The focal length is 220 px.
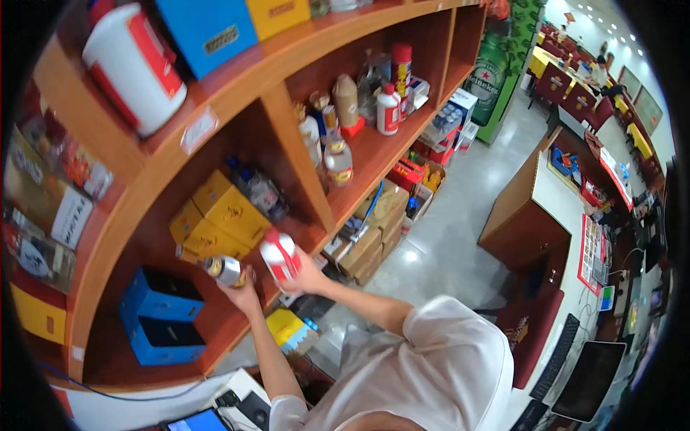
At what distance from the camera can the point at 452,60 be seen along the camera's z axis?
877 millimetres

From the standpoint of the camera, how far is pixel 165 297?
40.7 cm

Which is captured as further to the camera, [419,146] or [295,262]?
[419,146]

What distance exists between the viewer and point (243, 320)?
1.858 ft

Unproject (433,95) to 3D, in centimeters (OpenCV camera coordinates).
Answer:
(34.7, -45.0, 71.2)

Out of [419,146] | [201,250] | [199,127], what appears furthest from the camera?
[419,146]

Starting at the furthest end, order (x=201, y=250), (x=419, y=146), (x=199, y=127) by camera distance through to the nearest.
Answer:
(x=419, y=146) > (x=201, y=250) > (x=199, y=127)

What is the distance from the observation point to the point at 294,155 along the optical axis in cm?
30.5

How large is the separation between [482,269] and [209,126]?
1.765 meters

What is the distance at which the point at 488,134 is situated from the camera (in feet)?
5.955

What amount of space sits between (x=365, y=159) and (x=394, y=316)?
0.483 meters

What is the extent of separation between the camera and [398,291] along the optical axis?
4.951ft

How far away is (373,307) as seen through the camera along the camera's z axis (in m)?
0.460

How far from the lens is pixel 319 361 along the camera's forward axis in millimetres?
1315

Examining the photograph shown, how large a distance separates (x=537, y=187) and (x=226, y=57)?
4.279 feet

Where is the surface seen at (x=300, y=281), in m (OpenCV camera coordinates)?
(-0.095, 0.154, 0.478)

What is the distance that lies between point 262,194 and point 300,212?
15.6 centimetres

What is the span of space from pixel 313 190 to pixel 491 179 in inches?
77.05

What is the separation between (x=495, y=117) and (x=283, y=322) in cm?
246.9

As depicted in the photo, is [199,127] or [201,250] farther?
[201,250]

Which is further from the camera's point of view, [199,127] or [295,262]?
[295,262]

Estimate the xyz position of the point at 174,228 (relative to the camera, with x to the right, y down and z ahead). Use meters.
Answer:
(-0.395, 0.036, 0.409)

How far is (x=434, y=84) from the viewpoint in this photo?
26.74 inches
